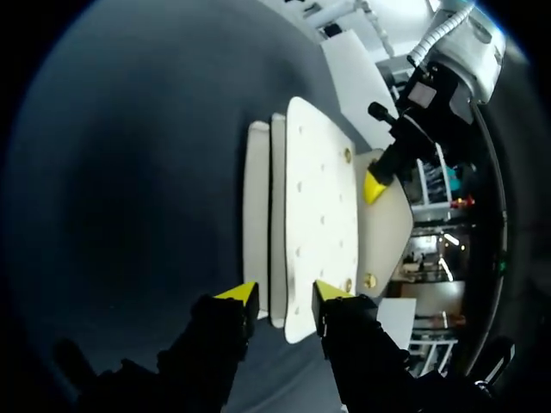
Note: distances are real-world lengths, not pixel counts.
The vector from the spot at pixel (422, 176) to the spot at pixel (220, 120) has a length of 264.3 centimeters.
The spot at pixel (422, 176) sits 192.2 centimeters from the camera.
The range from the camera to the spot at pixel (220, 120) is 15.1 centimeters.
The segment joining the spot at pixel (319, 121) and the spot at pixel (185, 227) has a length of 15.2 centimeters.
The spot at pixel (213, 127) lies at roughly 14.6 centimeters from the camera.
